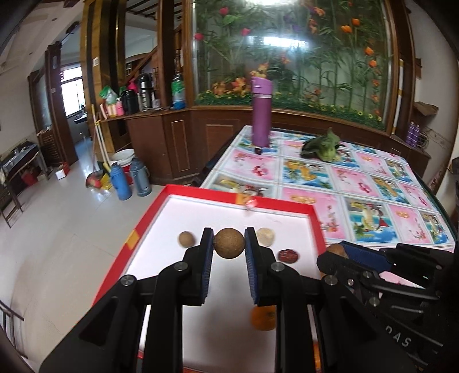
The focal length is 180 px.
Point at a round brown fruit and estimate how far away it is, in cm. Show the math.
Pixel: (228, 241)
Opposite edges: (218, 232), (240, 254)
Apparent size = √((240 − 218)² + (254 − 232)²) = 31 px
Real size ≈ 2.0 cm
Distance = focal length × real size ÷ apparent size = 180 × 2.0 ÷ 31 = 11.6 cm
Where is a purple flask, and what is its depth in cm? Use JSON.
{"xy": [262, 87], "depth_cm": 44.1}
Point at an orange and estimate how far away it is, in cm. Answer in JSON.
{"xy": [263, 316], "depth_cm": 13.5}
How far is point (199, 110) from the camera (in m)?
1.331
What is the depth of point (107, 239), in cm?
111.4
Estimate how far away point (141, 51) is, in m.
3.386
